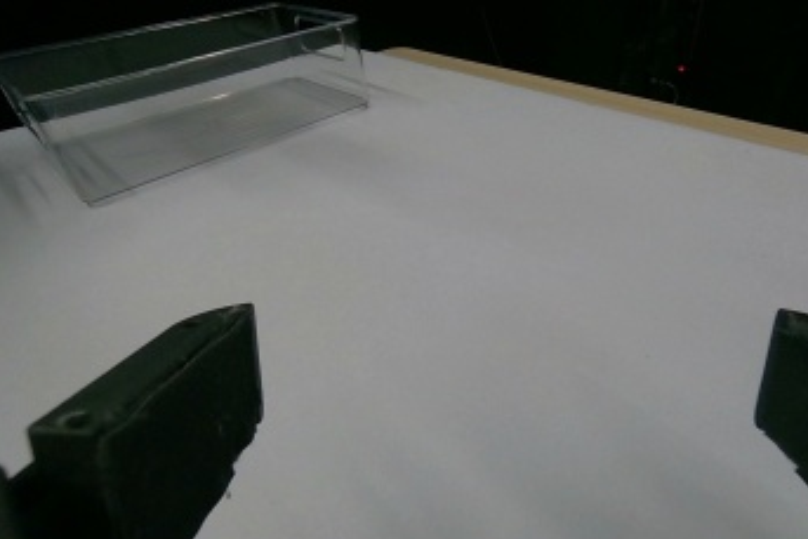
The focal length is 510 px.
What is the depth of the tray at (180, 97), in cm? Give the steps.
Real span ≈ 25.2 cm
Edge pixels: (33, 131), (362, 68)
Apparent span = √((362 - 33)² + (131 - 68)²) = 335 px
Distance = focal length × real span / apparent span = 510 × 25.2 / 335 = 38.4 cm
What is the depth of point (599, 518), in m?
0.162
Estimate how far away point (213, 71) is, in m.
0.375
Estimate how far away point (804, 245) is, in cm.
26.5
